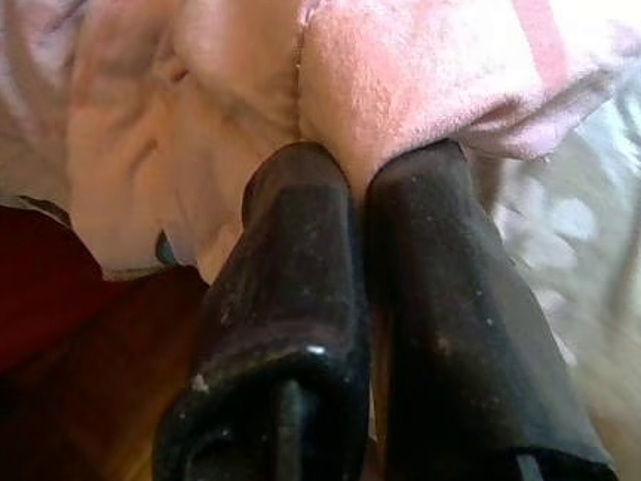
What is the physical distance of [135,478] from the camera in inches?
31.02

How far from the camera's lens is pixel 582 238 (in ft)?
0.953

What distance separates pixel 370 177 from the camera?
0.233 ft

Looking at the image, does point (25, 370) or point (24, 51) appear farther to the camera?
point (25, 370)

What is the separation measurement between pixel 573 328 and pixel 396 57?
0.806 feet

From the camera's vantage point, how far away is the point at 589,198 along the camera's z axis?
293mm

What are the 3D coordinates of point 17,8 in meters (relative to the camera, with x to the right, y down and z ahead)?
(-0.158, -0.121, 0.309)

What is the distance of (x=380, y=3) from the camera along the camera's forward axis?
0.085 m

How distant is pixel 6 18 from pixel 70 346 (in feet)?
2.021

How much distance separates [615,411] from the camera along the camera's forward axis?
28.0 cm

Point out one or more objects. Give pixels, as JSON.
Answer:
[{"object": "pink patterned blanket", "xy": [490, 11]}]

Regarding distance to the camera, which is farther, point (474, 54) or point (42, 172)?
point (42, 172)

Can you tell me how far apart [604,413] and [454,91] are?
0.843ft

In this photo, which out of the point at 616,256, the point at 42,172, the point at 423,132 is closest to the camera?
the point at 423,132

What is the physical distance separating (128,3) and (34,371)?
0.697 m

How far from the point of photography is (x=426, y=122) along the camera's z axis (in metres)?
0.074

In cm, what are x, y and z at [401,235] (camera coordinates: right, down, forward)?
(0.9, -0.1, 6.4)

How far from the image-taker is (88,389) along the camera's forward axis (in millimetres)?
821
